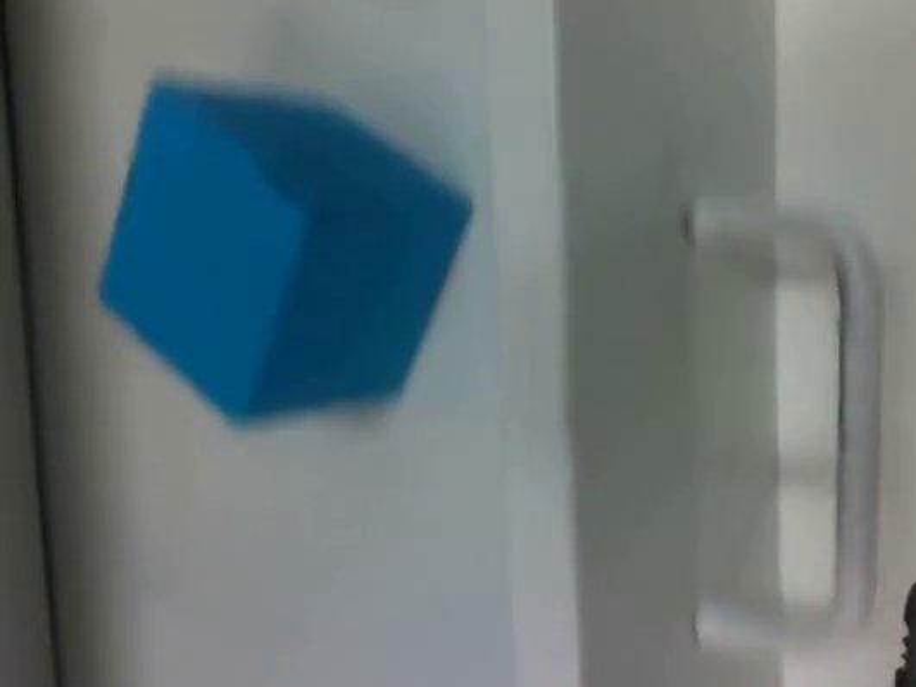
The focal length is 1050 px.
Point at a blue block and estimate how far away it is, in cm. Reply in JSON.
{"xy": [285, 245], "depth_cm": 20.2}
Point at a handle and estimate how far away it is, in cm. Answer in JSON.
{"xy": [856, 466], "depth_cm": 19.1}
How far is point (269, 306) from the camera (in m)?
0.206
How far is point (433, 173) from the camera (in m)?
0.256
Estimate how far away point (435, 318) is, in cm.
26.0
